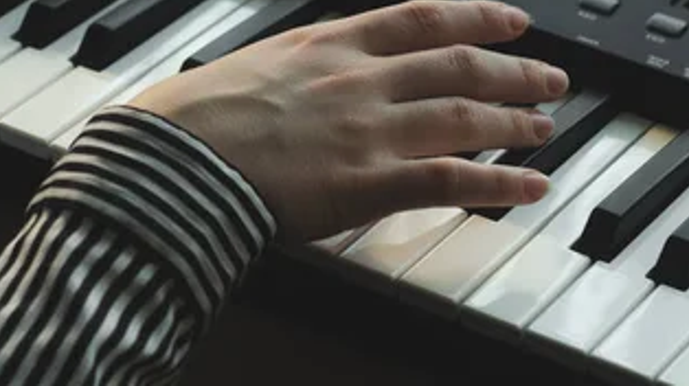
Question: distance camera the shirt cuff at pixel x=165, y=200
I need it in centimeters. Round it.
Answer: 107cm

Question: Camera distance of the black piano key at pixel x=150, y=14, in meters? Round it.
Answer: 1.22m

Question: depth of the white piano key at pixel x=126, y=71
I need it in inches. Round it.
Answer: 47in

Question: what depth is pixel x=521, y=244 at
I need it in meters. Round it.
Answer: 1.10m

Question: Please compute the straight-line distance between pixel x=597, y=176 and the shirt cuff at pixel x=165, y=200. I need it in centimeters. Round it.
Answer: 17cm

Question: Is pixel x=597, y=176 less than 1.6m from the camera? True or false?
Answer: true

